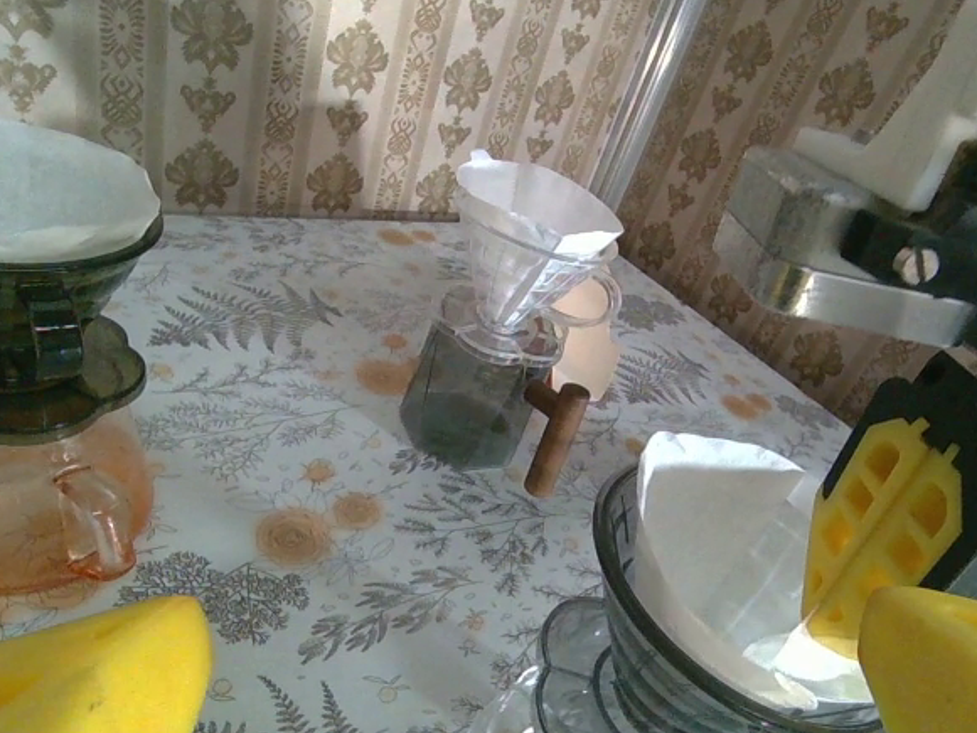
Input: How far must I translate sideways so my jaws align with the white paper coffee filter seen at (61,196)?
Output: 18.5 cm left
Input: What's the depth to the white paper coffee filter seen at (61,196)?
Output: 25.8 cm
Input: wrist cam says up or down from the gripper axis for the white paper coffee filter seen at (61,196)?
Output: up
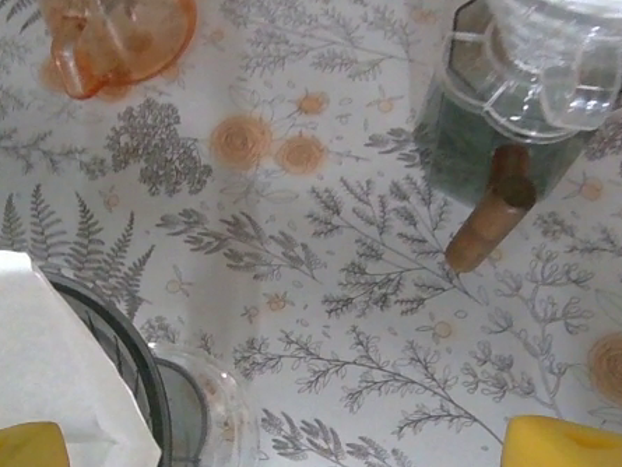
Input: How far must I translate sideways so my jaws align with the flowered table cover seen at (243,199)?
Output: 2.1 cm left
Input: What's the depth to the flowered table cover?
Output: 34.8 cm
